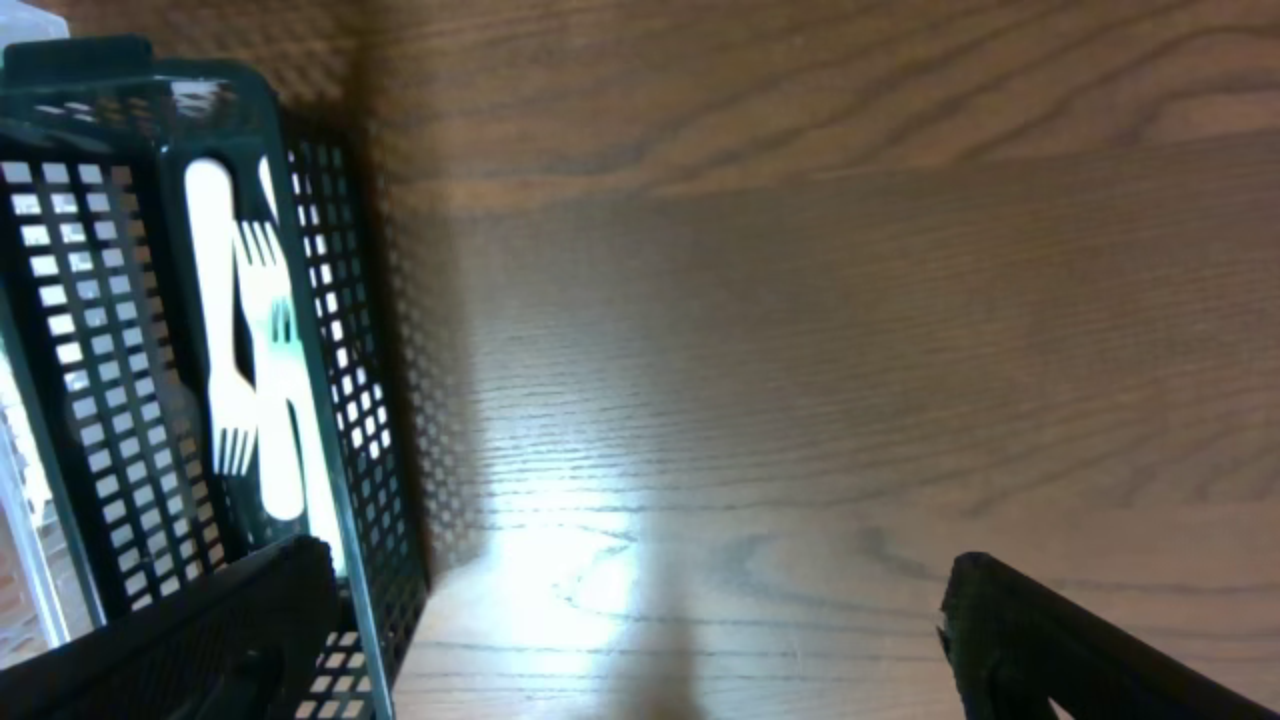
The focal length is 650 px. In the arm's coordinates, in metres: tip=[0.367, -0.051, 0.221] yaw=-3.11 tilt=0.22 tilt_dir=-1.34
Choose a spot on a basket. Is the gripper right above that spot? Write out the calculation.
Basket: pixel (113, 113)
Spot straight below the gripper: (656, 326)
Offset right in the picture ~ -0.215 m
Offset up in the picture ~ 0.093 m
Picture right, in the arm's axes = (cos(yaw), sin(yaw)) = (cos(-3.11), sin(-3.11)) = (-1.000, -0.032)
Picture up, in the arm's axes = (-sin(yaw), cos(yaw)) = (0.032, -1.000)
Move = offset right * picture right + offset up * picture up = -0.215 * (-1.000, -0.032) + 0.093 * (0.032, -1.000) = (0.218, -0.086) m
New position = tip + move = (0.367, -0.051) + (0.218, -0.086) = (0.585, -0.137) m
Distance to move = sqrt(0.218**2 + (-0.086)**2) = 0.234 m
Lined up (within 0.02 m)? 0.234 >= 0.02, so no
